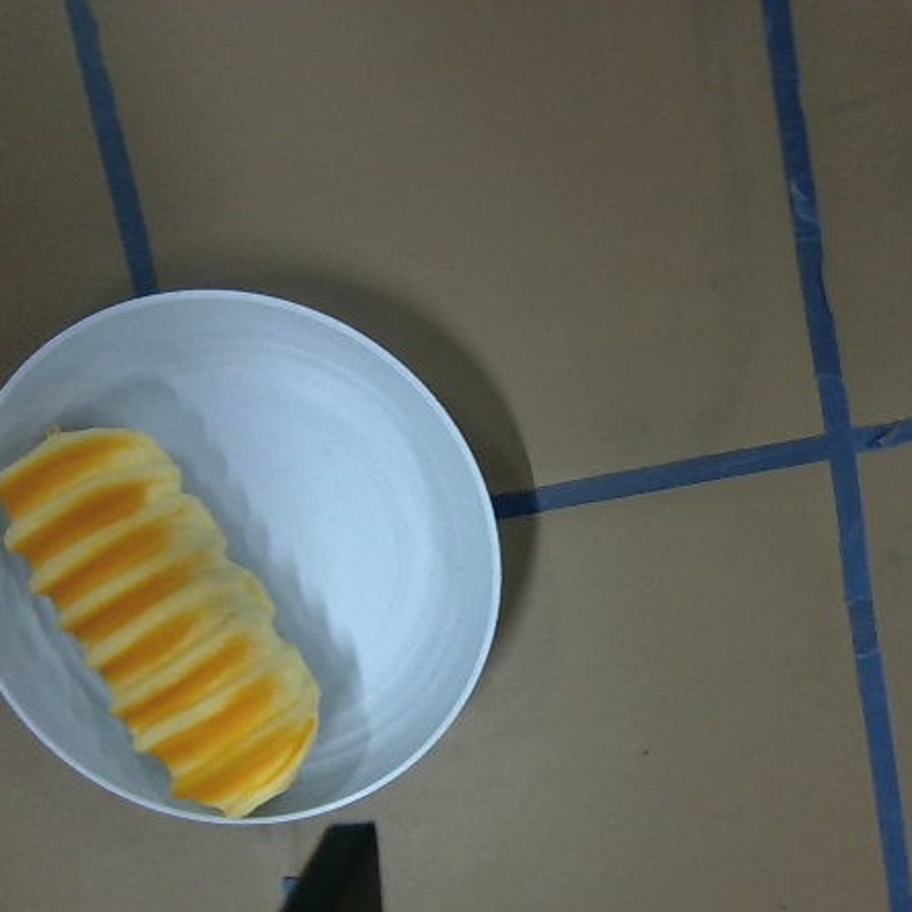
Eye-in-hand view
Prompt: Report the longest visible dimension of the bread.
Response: 150 mm

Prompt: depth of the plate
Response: 371 mm

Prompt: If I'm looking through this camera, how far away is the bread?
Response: 334 mm

